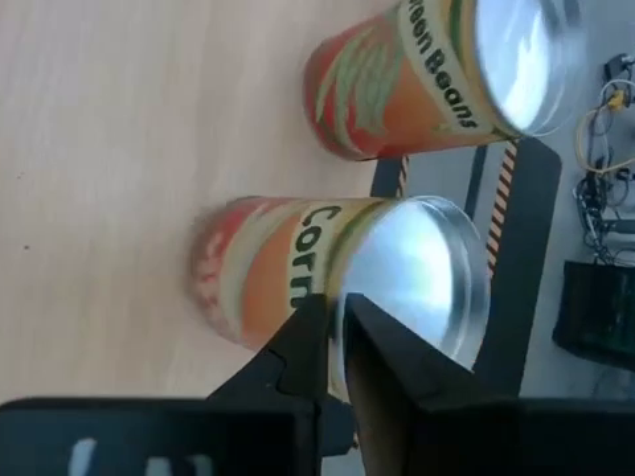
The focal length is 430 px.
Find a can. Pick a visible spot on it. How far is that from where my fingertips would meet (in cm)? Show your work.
Where the fingertips would meet: at (335, 311), depth ≈ 10.9 cm
Can: at (453, 73), depth ≈ 14.3 cm
Ahead = object depth − fingertip depth = 14.3 − 10.9 = 3.4 cm
Right of the fingertips ≈ 4.3 cm
Down from the fingertips ≈ -7.4 cm
Straight-line distance = √(ahead² + right² + down²) = √(3.4² + 4.3² + (-7.4)²) = 9.2 cm
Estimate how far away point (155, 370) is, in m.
0.180
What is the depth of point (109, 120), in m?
0.166
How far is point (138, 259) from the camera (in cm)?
17.4
